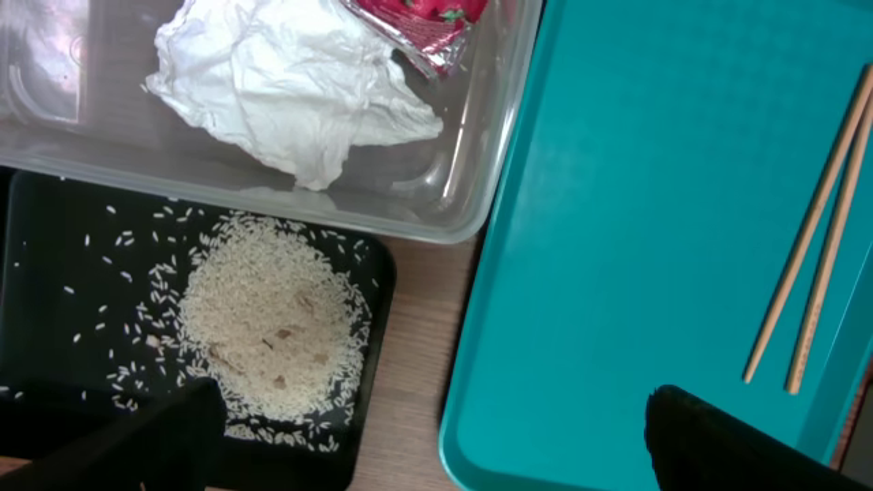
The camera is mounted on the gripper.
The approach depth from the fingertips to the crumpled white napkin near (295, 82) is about 7.8in.
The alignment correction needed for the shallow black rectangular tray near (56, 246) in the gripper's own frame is 10.1in left and 2.2in down.
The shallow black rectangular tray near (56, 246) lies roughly 12.8in from the fingertips.
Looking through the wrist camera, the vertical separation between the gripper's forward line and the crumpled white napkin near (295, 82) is 1.8in up.
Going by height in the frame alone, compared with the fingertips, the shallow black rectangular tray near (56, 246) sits higher.
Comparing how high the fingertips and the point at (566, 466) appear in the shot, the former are higher.
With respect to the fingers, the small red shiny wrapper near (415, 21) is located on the left.
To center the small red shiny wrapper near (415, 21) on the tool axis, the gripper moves 0.5in left and 3.0in up.
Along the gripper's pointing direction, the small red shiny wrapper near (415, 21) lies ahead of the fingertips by 8.5in.
